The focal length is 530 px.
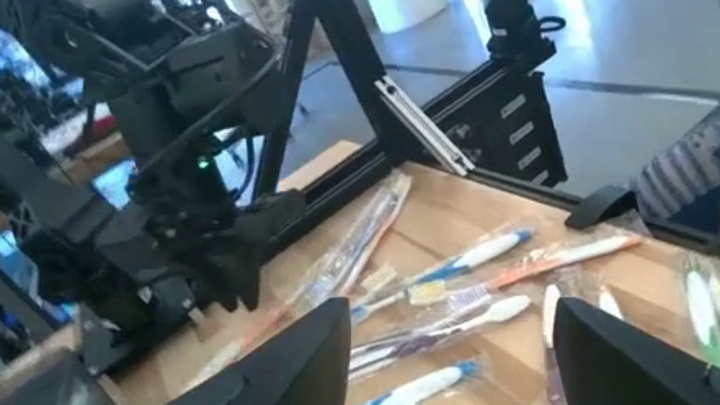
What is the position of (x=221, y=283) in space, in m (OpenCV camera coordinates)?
(-0.118, 0.070, 0.467)

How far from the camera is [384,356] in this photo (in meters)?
0.395

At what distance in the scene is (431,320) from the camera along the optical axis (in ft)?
1.339

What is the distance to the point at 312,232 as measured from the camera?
620mm

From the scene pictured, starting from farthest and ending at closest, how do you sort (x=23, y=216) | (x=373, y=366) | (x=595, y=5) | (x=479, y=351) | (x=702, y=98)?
(x=595, y=5) → (x=702, y=98) → (x=23, y=216) → (x=373, y=366) → (x=479, y=351)

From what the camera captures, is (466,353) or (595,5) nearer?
(466,353)

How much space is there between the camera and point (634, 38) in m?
2.708

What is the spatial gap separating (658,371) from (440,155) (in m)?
0.532

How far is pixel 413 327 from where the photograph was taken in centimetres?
41.2

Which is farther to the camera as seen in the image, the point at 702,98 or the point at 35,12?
the point at 702,98

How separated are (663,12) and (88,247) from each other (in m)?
3.194

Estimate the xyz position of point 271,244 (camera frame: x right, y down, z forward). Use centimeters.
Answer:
(-9.9, 4.8, 61.5)

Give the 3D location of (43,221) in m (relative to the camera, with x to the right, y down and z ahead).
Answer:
(-0.276, 0.017, 0.490)

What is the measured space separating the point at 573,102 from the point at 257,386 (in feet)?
8.676

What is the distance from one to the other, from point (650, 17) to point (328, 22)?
115.00 inches

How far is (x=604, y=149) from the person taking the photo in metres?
2.017

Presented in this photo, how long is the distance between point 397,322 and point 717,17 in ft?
9.516

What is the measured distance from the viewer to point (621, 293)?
347 mm

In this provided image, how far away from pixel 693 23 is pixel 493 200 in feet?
8.919

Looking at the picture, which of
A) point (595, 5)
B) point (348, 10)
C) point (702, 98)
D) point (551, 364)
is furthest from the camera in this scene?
point (595, 5)

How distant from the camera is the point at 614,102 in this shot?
2277 millimetres

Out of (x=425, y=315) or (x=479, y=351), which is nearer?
(x=479, y=351)

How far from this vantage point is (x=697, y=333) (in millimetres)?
290
